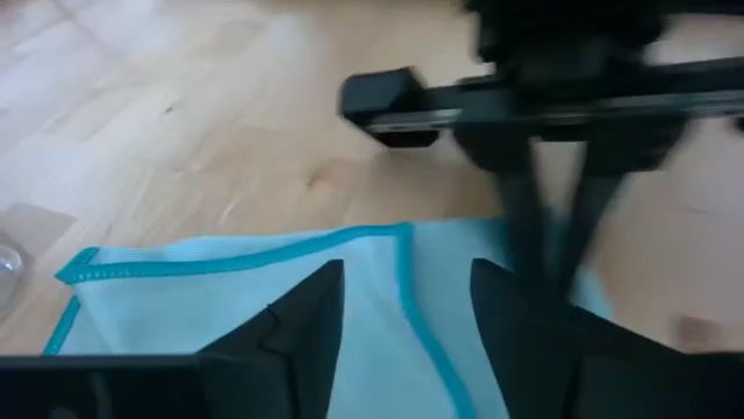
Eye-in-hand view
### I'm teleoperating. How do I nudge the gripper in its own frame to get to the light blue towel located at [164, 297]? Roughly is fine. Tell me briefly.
Head 11 cm left, 4 cm down and 5 cm forward.

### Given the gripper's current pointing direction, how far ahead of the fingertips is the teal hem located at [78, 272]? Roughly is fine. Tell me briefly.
Roughly 6 cm.

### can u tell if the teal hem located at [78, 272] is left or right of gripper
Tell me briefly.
Confirmed: left.

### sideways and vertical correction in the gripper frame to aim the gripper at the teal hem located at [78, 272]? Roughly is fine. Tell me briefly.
It's 15 cm left and 3 cm down.

